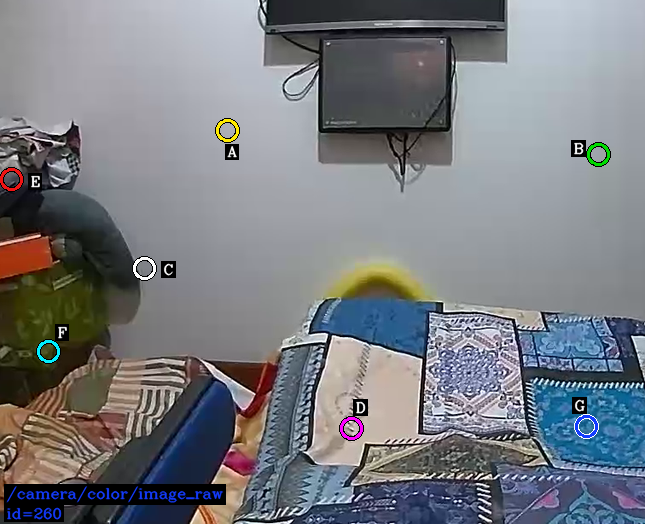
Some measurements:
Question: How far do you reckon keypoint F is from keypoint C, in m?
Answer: Looks like 0.50 m.

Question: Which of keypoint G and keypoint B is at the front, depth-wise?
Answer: Keypoint G, it seems.

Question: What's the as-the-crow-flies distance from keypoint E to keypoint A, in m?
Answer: Somewhere around 0.76 m.

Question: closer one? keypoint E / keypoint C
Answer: Keypoint E sits closer.

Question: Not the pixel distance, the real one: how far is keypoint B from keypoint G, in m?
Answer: Estimated: 1.08 m.

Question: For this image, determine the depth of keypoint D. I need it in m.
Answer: Depth: 0.75 m.

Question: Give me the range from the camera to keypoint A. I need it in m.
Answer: Its depth is about 1.67 m.

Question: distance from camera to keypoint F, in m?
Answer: 1.47 m, roughly.

